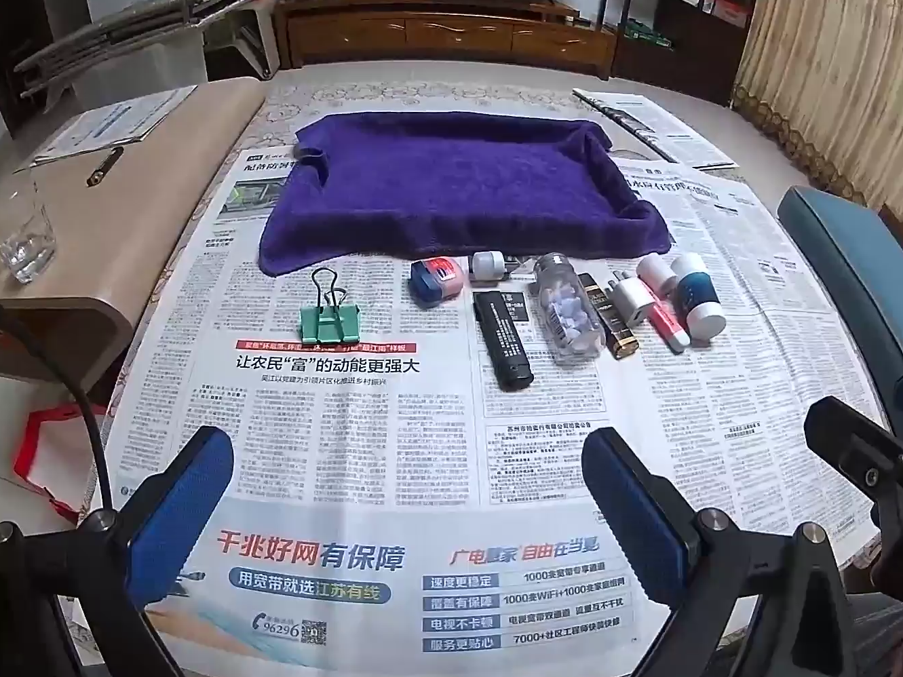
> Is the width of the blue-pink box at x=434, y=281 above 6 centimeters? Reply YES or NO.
NO
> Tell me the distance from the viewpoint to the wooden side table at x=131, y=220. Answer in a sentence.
Relative to the camera, the wooden side table at x=131, y=220 sits at a depth of 33.5 centimeters.
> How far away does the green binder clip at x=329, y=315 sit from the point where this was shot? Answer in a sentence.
From where the picture was taken, the green binder clip at x=329, y=315 is about 29.5 centimeters away.
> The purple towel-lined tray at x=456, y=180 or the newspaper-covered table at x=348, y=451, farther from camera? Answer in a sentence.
Ranking the purple towel-lined tray at x=456, y=180 and the newspaper-covered table at x=348, y=451 by depth, the farther comes out as the purple towel-lined tray.
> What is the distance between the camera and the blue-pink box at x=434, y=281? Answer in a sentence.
The distance between the lens and the blue-pink box at x=434, y=281 is 31.2 centimeters.
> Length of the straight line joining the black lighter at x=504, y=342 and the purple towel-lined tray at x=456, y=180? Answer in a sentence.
As the crow flies, the black lighter at x=504, y=342 to the purple towel-lined tray at x=456, y=180 is 21.2 centimeters.
